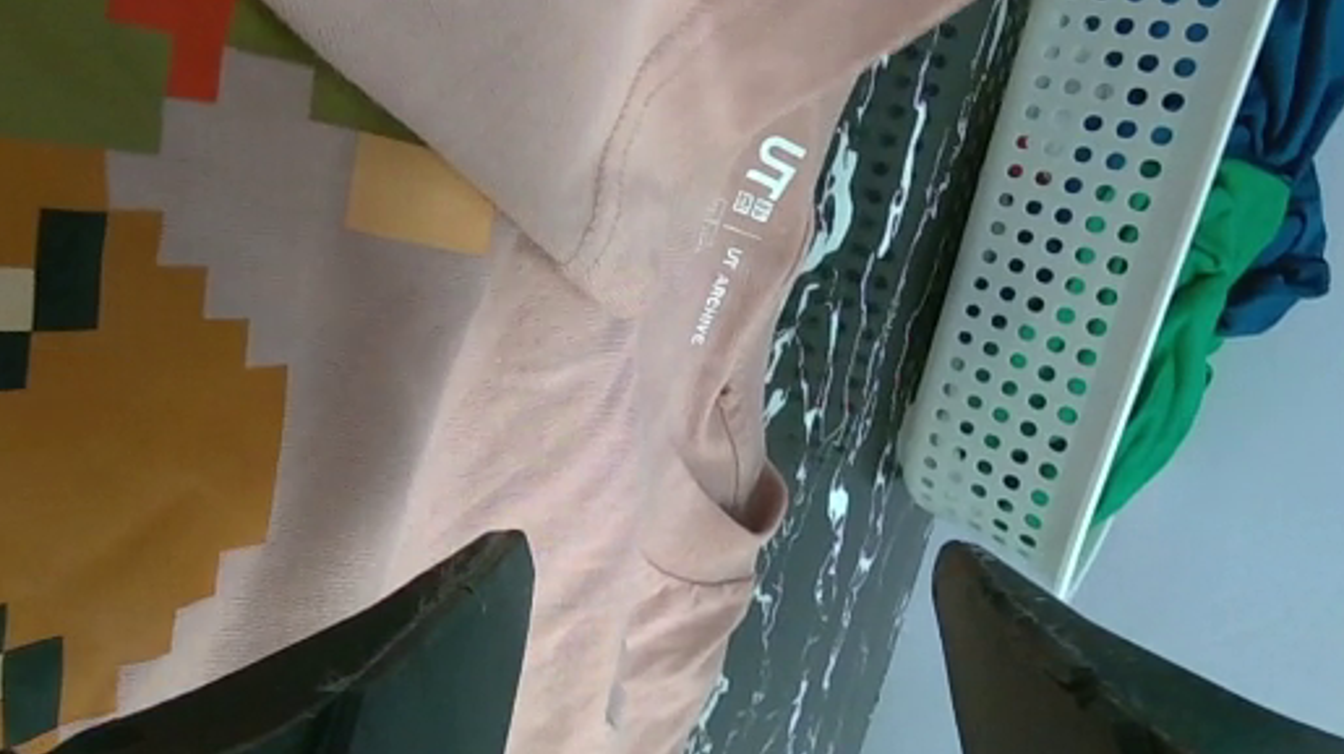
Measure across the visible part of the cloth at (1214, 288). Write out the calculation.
Actual size ≈ 15.3 cm
Edges: (1137, 491), (1260, 169)
Apparent size = √((1260 - 1137)² + (491 - 169)²) = 345 px
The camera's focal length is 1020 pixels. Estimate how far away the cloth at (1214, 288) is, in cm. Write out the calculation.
Depth = focal length · actual size / apparent size = 1020 · 15.3 / 345 = 45.2 cm
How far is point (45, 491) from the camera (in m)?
0.118
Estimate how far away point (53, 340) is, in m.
0.113
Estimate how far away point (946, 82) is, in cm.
34.6
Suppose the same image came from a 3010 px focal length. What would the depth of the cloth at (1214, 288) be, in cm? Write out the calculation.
Depth = focal length · actual size / apparent size = 3010 · 15.3 / 345 = 133.5 cm
